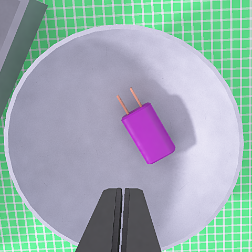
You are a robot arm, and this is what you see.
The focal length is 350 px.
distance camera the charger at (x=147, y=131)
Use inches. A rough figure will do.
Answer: 11 inches.
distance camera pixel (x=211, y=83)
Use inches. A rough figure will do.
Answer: 10 inches.
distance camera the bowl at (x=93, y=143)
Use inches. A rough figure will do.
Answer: 12 inches.
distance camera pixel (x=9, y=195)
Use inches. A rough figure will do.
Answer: 13 inches.
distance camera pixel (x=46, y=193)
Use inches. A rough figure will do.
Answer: 11 inches.
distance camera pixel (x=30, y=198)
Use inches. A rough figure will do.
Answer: 11 inches.
